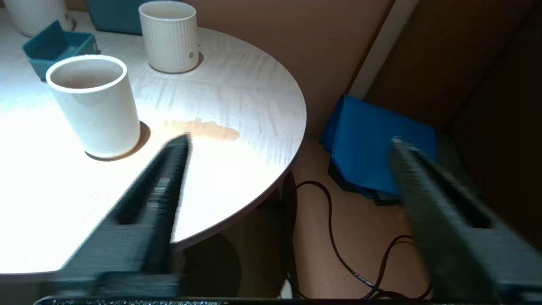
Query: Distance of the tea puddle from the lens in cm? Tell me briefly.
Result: Roughly 38.5 cm from the viewpoint.
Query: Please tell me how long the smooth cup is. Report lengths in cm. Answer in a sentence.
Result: My estimate is 11.5 cm.
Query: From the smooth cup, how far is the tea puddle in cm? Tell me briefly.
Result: 14.0 cm
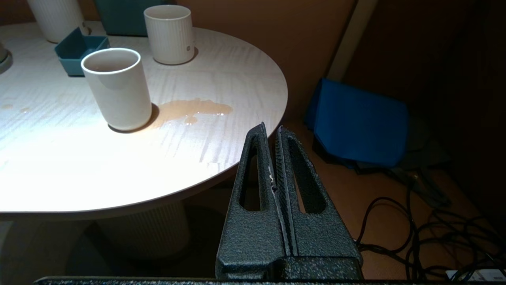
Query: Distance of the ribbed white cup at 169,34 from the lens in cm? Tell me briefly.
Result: Roughly 49.3 cm from the viewpoint.
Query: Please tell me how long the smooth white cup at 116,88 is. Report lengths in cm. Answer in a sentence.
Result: My estimate is 11.6 cm.
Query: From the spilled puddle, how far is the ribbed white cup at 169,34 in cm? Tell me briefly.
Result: 17.9 cm
